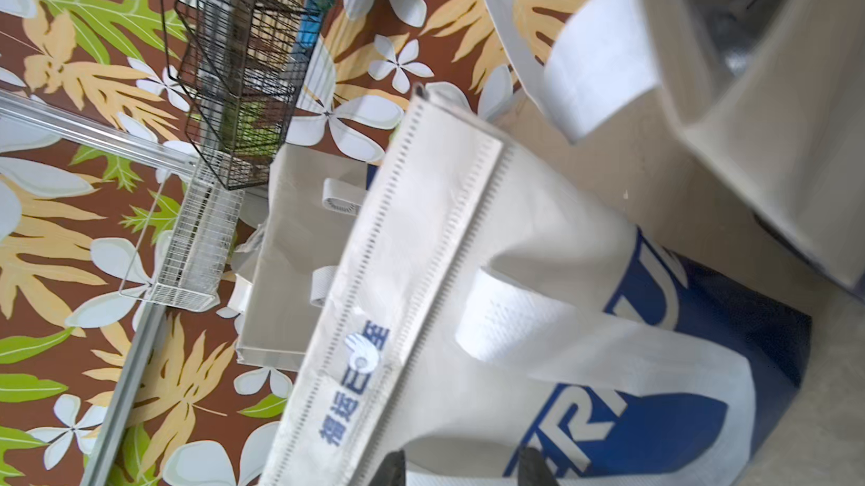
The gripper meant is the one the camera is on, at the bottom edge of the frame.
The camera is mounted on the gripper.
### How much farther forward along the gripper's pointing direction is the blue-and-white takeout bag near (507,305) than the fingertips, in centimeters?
About 3.2 centimeters.

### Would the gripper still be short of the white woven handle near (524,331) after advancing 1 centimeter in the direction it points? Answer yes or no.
Yes.

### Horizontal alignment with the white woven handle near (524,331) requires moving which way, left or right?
Right.

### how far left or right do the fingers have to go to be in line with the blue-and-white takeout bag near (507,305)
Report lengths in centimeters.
Right 1.5 centimeters.

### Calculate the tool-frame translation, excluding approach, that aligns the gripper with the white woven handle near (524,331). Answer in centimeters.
Right 2.0 centimeters, then up 2.2 centimeters.

